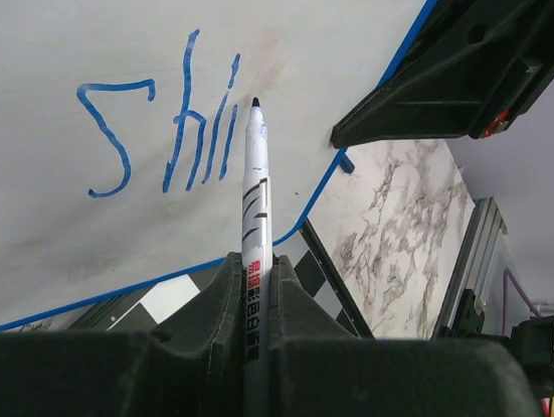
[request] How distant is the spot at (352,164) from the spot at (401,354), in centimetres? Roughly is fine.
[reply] It comes to 41 centimetres.
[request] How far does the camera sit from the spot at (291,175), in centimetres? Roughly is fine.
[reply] 22 centimetres or so.
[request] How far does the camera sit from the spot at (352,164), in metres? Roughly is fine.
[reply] Depth: 0.43 metres.
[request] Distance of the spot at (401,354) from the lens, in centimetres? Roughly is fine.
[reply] Close to 3 centimetres.
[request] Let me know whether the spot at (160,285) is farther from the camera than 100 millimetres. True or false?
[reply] true
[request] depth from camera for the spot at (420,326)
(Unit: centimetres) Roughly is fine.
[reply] About 51 centimetres from the camera.
